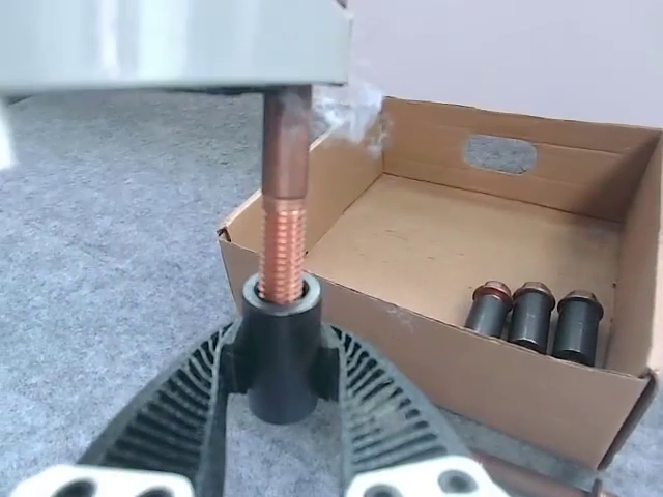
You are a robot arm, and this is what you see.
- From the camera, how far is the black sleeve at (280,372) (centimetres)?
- approx. 11.0 centimeters
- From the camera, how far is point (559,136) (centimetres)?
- approx. 30.1 centimeters
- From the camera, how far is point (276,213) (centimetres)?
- approx. 9.7 centimeters
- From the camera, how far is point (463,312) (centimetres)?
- approx. 26.9 centimeters
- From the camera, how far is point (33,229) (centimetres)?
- approx. 37.9 centimeters
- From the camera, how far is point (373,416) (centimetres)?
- approx. 9.2 centimeters
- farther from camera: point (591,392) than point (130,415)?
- yep
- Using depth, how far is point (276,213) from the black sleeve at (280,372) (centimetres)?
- approx. 3.8 centimeters
